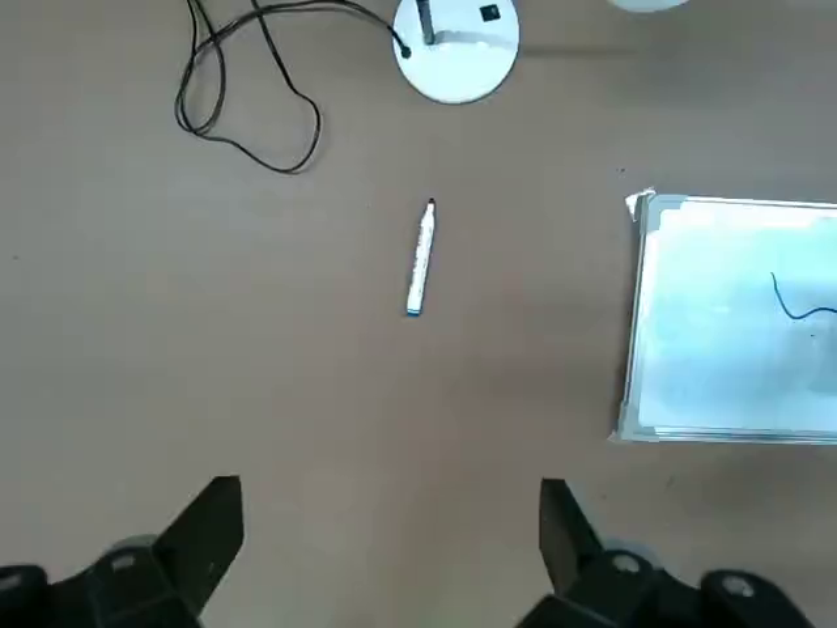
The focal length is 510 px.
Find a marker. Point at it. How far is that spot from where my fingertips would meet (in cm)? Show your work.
Where the fingertips would meet: pixel (393, 486), depth: about 15.6 cm
Marker: pixel (428, 221), depth: about 58.3 cm
Ahead = object depth - fingertip depth = 58.3 - 15.6 = 42.7 cm
Right of the fingertips: about 1.7 cm
Down from the fingertips: about -16.5 cm
Total distance = sqrt(ahead^2 + right^2 + down^2) = sqrt(42.7^2 + 1.7^2 + (-16.5)^2) = 45.8 cm
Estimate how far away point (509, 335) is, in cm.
61.1
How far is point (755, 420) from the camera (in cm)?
62.5
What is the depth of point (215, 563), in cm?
12.3
